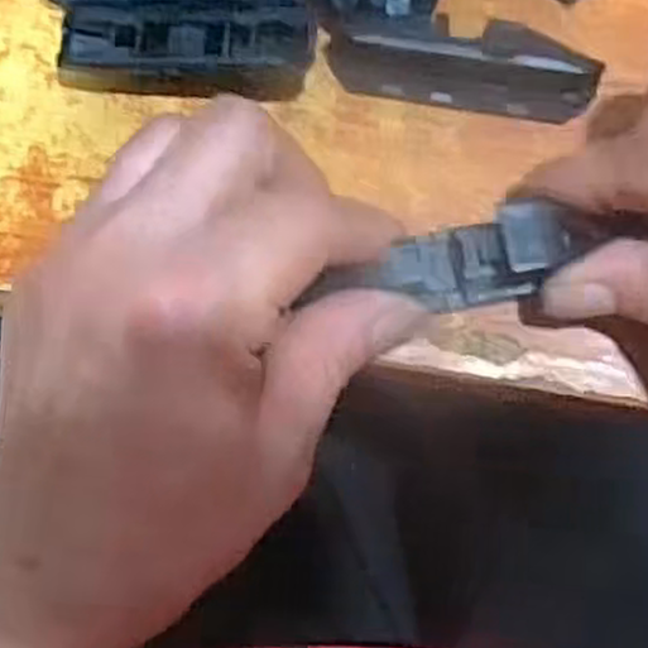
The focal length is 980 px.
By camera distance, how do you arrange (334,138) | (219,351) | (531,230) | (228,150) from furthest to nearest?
1. (334,138)
2. (531,230)
3. (228,150)
4. (219,351)

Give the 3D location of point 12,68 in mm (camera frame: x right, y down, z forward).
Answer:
(-93, -76, 288)

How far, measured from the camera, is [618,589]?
1.490 feet

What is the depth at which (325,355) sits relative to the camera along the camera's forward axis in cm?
23.9

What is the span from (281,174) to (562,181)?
69mm

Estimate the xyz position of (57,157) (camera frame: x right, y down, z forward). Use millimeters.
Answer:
(-78, -49, 281)

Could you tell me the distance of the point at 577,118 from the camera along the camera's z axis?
0.277 meters

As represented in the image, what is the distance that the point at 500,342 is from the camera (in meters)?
0.267

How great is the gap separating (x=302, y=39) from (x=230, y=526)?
0.134 m

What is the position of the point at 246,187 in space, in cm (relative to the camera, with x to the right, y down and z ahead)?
(-1.8, -3.2, 22.5)

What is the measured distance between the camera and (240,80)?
10.61 inches

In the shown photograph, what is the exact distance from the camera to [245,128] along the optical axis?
225mm

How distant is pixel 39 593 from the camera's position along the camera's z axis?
0.211m

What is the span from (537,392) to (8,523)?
0.455 ft

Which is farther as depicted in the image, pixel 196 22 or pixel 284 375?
pixel 196 22

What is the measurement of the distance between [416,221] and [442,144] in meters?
0.024

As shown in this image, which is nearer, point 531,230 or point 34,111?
point 531,230

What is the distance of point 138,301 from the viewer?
0.198m

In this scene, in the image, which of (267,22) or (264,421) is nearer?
(264,421)

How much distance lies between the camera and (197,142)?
22.3 cm

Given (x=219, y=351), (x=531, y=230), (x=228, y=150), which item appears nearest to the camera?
(x=219, y=351)

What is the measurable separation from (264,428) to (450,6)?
5.39 inches
